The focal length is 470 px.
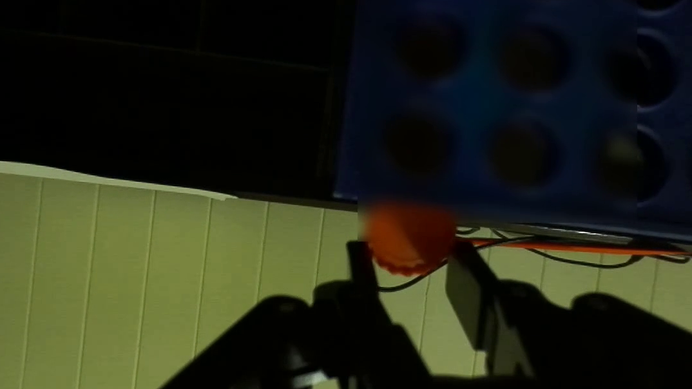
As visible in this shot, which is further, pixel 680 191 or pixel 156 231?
pixel 156 231

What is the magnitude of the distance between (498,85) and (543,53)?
19mm

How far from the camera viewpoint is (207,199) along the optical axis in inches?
27.49

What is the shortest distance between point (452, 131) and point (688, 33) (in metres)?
0.087

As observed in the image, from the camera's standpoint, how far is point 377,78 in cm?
15.8

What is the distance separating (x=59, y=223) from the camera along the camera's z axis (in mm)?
707

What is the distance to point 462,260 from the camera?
15.5 centimetres

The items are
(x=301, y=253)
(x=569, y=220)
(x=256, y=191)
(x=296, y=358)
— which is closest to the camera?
(x=296, y=358)

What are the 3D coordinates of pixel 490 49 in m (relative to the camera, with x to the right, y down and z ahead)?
(0.048, -0.048, 0.162)

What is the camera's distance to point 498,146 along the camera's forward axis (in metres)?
0.160

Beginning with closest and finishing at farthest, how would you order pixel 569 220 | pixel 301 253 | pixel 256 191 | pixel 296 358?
1. pixel 296 358
2. pixel 569 220
3. pixel 256 191
4. pixel 301 253

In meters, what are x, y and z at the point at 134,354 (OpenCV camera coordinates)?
(-0.322, 0.244, 0.699)

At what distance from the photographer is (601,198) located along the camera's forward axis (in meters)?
0.160

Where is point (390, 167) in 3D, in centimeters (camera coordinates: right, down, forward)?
(1.5, -0.9, 15.6)

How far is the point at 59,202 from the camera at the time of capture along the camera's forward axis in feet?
2.321

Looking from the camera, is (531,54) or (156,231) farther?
(156,231)

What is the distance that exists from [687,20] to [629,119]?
0.040 metres

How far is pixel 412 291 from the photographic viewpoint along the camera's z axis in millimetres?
687

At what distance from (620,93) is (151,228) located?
2.188ft

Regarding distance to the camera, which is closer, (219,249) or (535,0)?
(535,0)

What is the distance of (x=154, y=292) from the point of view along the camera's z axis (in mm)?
699

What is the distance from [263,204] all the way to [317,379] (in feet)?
1.927

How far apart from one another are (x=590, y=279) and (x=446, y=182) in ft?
2.087
